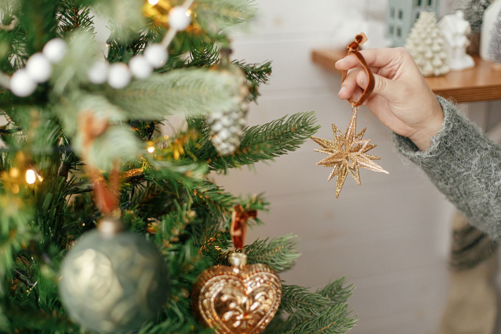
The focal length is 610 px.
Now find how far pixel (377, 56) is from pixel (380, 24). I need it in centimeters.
About 33.5cm, straight-line.
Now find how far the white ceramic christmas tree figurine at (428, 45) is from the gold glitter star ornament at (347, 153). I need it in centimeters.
About 32.4cm, straight-line.
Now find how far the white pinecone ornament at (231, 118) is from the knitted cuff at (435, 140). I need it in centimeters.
About 34.2cm, straight-line.
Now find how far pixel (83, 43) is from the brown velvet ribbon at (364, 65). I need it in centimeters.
About 33.2cm, straight-line.
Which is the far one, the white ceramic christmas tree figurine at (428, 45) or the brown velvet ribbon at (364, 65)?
The white ceramic christmas tree figurine is more distant.
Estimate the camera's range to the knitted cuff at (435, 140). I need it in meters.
Looks like 0.749m.
